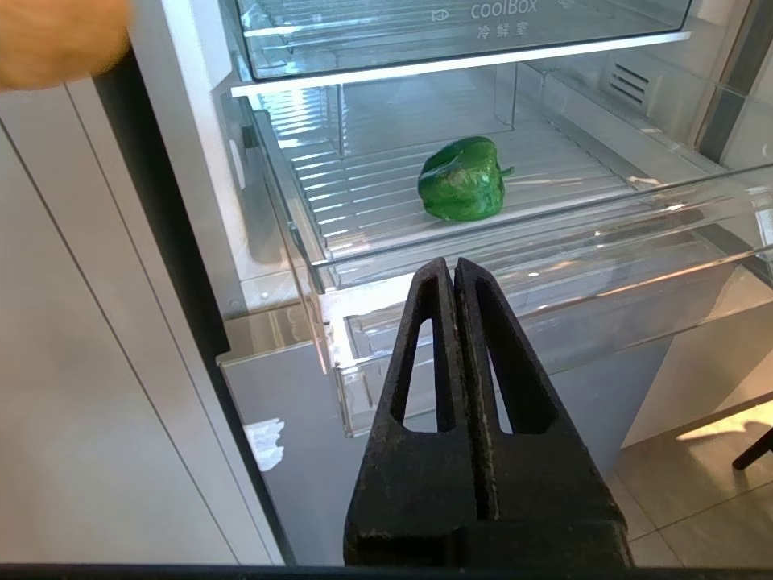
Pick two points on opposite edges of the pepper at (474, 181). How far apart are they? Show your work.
Actual size ≈ 8.3 cm
Endpoints: (423, 166), (504, 190)
Size in pixels = sqrt((504 - 423)^2 + (190 - 166)^2) = 84 px
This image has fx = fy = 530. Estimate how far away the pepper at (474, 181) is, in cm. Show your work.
Depth = focal length * actual size / size in pixels = 530 * 8.3 / 84 = 52.4 cm
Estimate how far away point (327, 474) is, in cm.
66.7
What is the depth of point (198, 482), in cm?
73.1
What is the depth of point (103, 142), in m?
0.421
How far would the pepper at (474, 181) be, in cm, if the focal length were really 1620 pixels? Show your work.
Depth = focal length * actual size / size in pixels = 1620 * 8.3 / 84 = 160.1 cm
